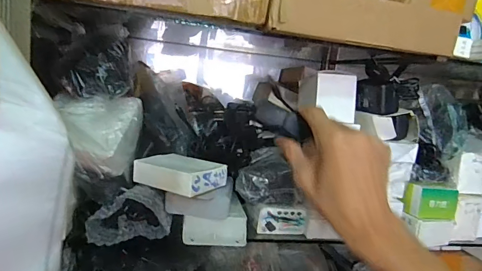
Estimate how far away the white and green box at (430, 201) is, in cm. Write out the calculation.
Endpoints: (402, 199), (457, 205)
Actual span: about 8.2 cm
Span in the image = sqrt((457 - 402)^2 + (205 - 199)^2) = 55 px
Focal length: about 360 px
Distance from the camera = focal length * actual span / span in the image = 360 * 8.2 / 55 = 53.7 cm
